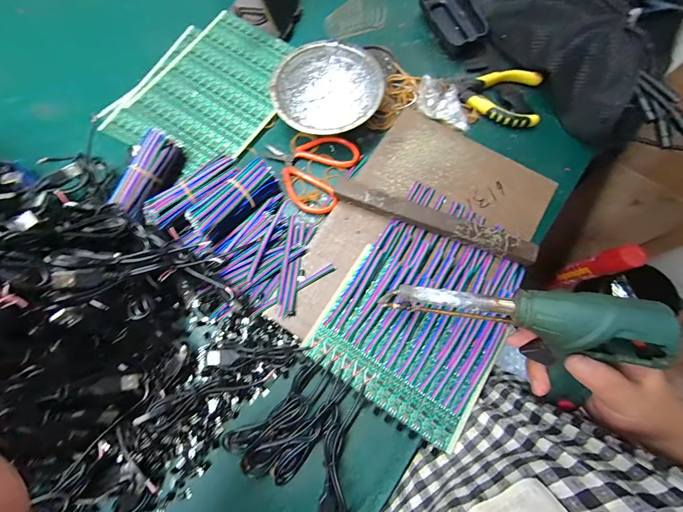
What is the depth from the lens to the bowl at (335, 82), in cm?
35.4
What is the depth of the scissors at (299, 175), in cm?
34.0
